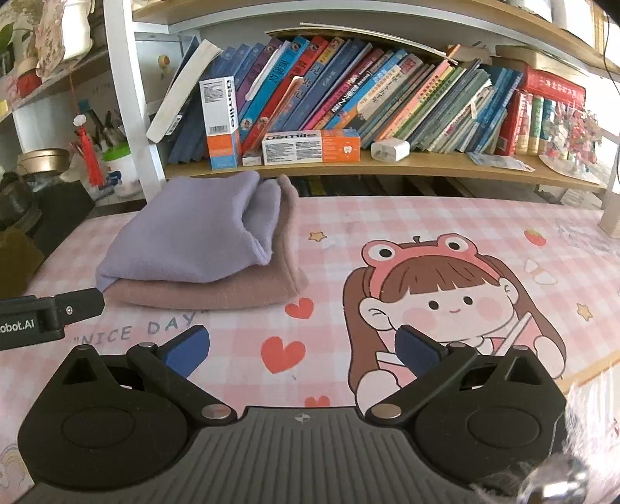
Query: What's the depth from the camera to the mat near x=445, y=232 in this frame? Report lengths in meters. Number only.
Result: 0.319
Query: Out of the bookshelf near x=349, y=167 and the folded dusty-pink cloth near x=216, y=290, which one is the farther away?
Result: bookshelf
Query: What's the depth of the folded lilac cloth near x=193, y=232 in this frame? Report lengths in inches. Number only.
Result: 9.9
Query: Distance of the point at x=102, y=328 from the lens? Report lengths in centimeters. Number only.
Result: 23.4
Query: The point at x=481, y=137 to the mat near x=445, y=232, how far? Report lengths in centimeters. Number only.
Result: 25.7
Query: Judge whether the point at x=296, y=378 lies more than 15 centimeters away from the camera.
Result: Yes
